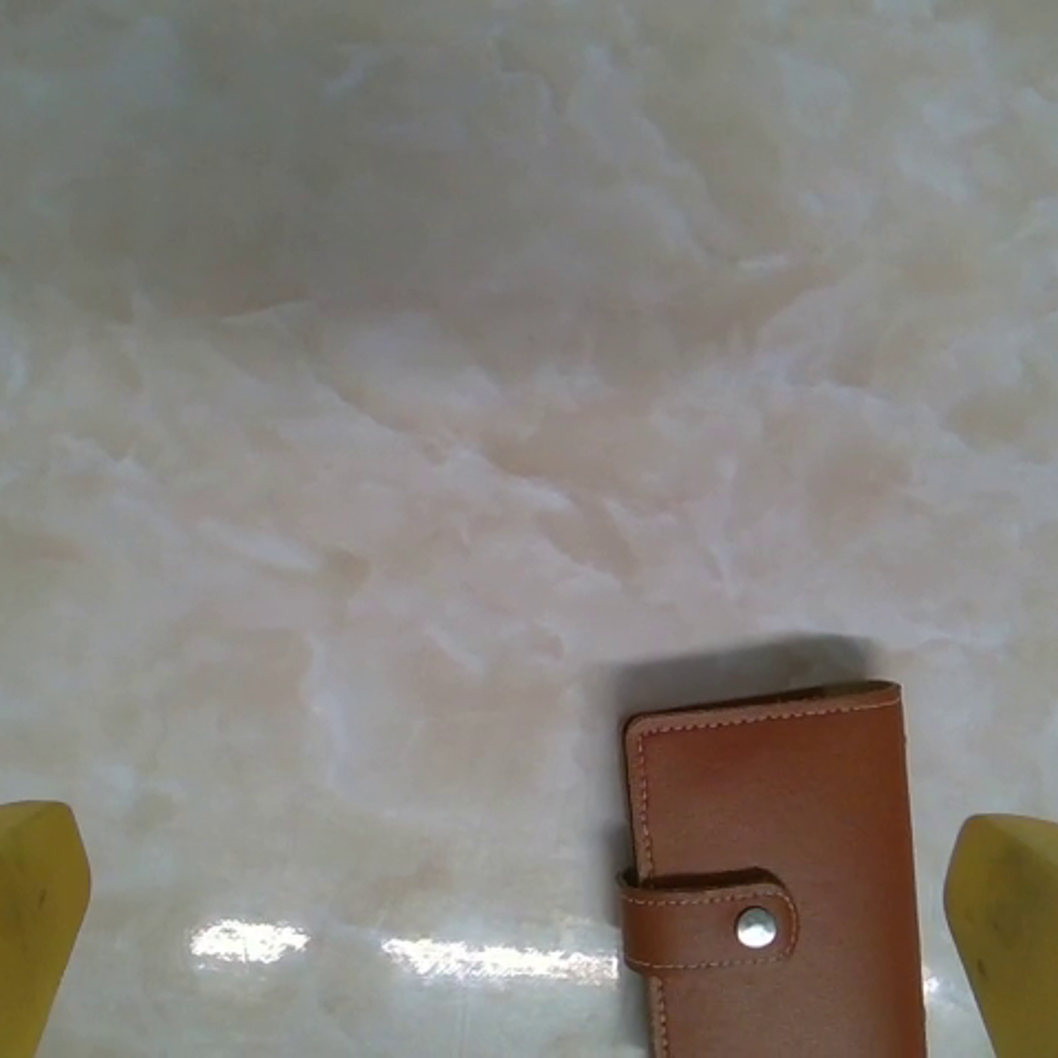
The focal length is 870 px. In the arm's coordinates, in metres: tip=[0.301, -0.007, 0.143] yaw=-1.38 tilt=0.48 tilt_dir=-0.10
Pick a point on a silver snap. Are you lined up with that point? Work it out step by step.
Silver snap: pixel (757, 926)
Where the gripper would land: (439, 672)
Offset right in the picture ≈ 0.075 m
Offset up in the picture ≈ -0.059 m
Picture right, in the arm's axes = (cos(yaw), sin(yaw)) = (cos(-1.38), sin(-1.38)) = (0.190, -0.982)
Picture up, in the arm's axes = (-sin(yaw), cos(yaw)) = (0.982, 0.190)
Move = offset right · picture right + offset up · picture up = 0.075 · (0.190, -0.982) + (-0.059) · (0.982, 0.190) = (-0.044, -0.085) m
Goal = tip + move = (0.301, -0.007) + (-0.044, -0.085) = (0.257, -0.092) m
Length of the move = √((-0.044)² + (-0.085)²) = 0.096 m
Lined up (within 0.02 m)? 0.096 ≥ 0.02, so no
